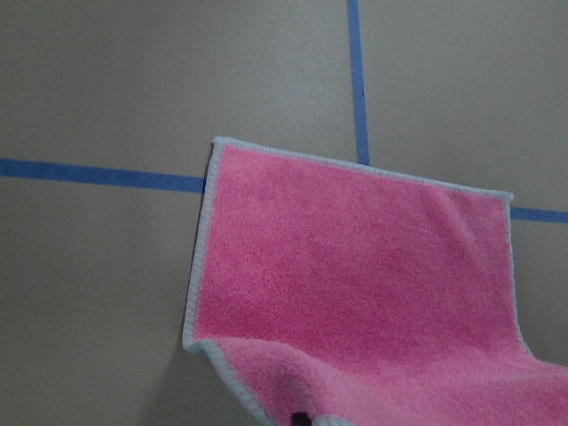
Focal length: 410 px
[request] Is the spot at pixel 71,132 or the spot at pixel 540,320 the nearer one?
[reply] The spot at pixel 71,132
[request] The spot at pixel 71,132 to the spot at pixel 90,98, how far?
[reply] 2.5 centimeters
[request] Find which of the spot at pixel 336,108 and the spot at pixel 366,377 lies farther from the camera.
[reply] The spot at pixel 336,108
